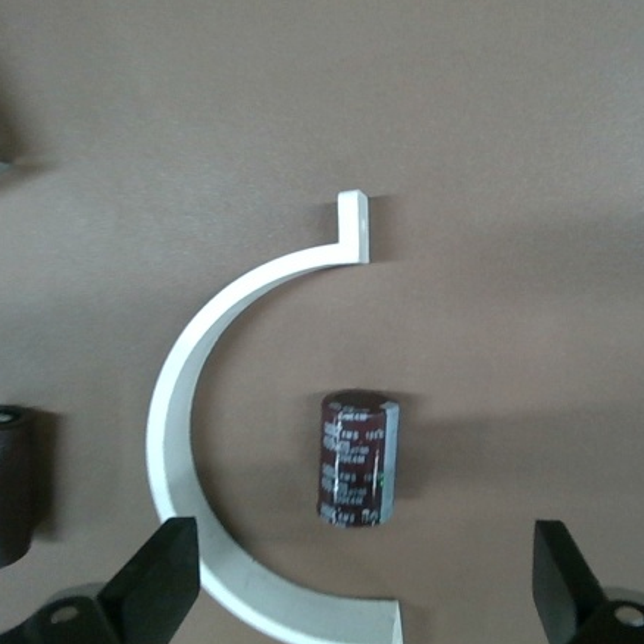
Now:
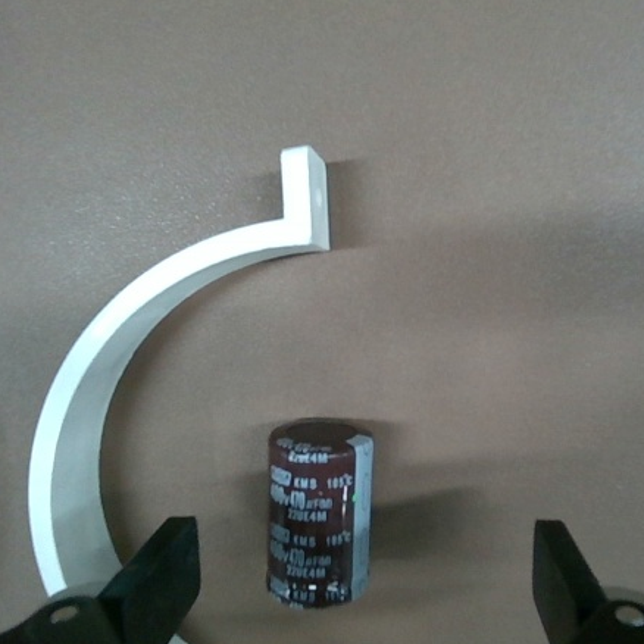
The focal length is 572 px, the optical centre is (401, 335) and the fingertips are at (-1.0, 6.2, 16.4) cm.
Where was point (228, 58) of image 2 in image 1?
[296, 117]
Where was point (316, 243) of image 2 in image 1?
[361, 260]
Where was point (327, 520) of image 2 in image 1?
[365, 462]
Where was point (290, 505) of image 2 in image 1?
[338, 450]
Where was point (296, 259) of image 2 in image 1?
[343, 269]
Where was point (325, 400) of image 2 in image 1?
[363, 375]
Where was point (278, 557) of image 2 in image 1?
[327, 489]
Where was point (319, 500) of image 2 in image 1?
[360, 448]
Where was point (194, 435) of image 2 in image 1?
[263, 400]
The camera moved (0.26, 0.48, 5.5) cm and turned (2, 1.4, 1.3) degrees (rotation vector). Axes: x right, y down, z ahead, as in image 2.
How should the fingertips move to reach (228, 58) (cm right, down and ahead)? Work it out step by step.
In image 1: (296, 117)
Lens distortion: small
Without the rotation = (296, 117) rotated by (-2, -1.4, -1.3) degrees = (278, 141)
Disparity in y = 141 - 58 = 83 px
Pixels from centre = 141 - 335 = -194 px
Depth = (focal length * move down - pixels from centre * move ahead) / disparity = (572 * 0.48 - (-194) * 5.5) / 83 = (274.56 - (-1067)) / 83 = 1341.56 / 83 = 16.2 cm
Right of the camera = (x - centre x) * depth / focal length = (228 - 401) * 16.2 / 572 = -4.9 cm
Down from the camera = (y - centre y) * depth / focal length = (58 - 335) * 16.2 / 572 = -7.8 cm
From the fingertips = (right, down, depth) - fingertips = (-4.9, -7.8, 16.2) - (-1.0, 6.2, 16.4) = (-3.9, -14.0, -0.2) cm
Between the fingers? no
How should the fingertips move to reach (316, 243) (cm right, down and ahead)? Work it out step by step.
In image 1: (361, 260)
Lens distortion: small
Without the rotation = (361, 260) rotated by (-2, -1.4, -1.3) degrees = (346, 281)
Disparity in y = 281 - 243 = 38 px
Pixels from centre = 281 - 335 = -54 px
Depth = (focal length * move down - pixels from centre * move ahead) / disparity = (572 * 0.48 - (-54) * 5.5) / 38 = (274.56 - (-297)) / 38 = 571.56 / 38 = 15.0 cm
Right of the camera = (x - centre x) * depth / focal length = (316 - 401) * 15.0 / 572 = -2.2 cm
Down from the camera = (y - centre y) * depth / focal length = (243 - 335) * 15.0 / 572 = -2.4 cm
From the fingertips = (right, down, depth) - fingertips = (-2.2, -2.4, 15.0) - (-1.0, 6.2, 16.4) = (-1.2, -8.6, -1.4) cm
Between the fingers? no
